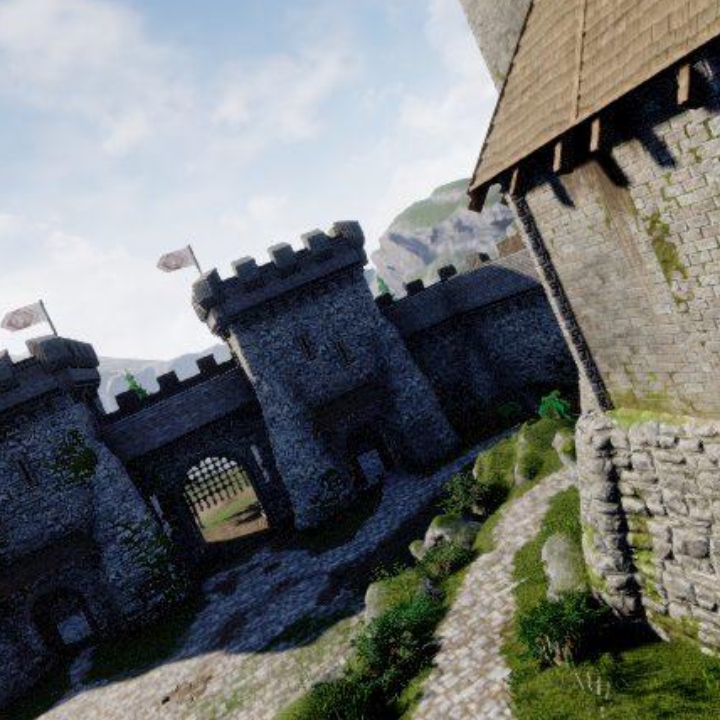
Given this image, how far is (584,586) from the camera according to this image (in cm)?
1292

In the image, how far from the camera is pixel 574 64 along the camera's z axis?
8665mm

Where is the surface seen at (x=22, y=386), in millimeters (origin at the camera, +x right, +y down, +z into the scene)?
(-18896, 1321, 30916)

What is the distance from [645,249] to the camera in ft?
29.6

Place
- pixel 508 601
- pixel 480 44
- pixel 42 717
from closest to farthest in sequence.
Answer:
pixel 480 44, pixel 508 601, pixel 42 717

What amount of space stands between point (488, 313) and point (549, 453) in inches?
667

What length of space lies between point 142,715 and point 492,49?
27128 millimetres

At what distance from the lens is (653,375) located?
10.2m

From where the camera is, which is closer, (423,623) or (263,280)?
(423,623)

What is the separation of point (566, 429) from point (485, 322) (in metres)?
24.4

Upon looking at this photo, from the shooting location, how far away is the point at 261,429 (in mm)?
38515

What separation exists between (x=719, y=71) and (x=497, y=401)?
34.5 m

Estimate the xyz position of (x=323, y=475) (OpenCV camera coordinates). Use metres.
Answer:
(-2.27, 7.23, 35.37)

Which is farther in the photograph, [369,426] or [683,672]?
[369,426]

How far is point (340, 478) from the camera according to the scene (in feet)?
118

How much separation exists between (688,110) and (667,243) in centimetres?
213

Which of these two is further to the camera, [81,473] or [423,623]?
[81,473]

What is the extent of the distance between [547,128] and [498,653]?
11.8m

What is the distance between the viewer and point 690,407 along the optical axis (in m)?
9.78

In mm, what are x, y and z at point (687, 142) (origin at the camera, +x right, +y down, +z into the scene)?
(4781, -3193, 7495)

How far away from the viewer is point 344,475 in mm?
36583

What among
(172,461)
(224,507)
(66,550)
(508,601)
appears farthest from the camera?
(224,507)

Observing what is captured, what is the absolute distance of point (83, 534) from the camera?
106 feet
